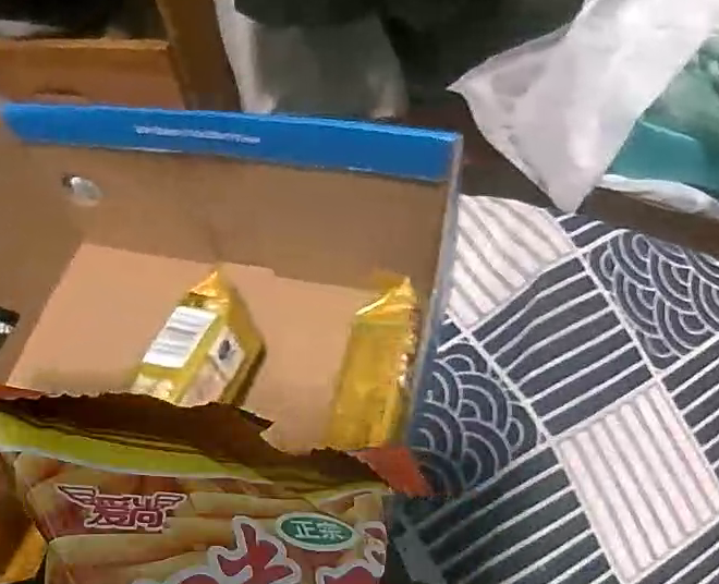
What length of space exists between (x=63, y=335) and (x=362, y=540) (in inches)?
11.63

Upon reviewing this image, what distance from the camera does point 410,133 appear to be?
254 millimetres

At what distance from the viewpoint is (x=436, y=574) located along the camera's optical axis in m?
0.259

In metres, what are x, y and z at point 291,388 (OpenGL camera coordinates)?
(-0.032, -0.046, -0.317)

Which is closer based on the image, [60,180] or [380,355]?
[380,355]

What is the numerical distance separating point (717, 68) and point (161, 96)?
625 millimetres

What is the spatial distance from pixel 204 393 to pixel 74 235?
0.524 ft

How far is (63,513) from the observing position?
0.083 meters

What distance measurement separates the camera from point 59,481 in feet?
0.280

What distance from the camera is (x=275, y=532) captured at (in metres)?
0.092

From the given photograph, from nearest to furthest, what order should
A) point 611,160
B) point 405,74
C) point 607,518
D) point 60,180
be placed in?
point 607,518, point 60,180, point 611,160, point 405,74

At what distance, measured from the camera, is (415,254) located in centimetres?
31.1

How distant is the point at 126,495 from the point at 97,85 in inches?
32.25

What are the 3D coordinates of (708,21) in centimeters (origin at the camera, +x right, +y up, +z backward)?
(25.7, 19.4, -40.8)

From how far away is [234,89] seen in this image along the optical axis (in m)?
0.823

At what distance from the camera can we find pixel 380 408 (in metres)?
0.264

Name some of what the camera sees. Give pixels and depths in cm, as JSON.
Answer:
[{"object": "patterned tablecloth", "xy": [632, 421], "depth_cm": 29.5}]

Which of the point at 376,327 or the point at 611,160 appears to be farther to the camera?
the point at 611,160
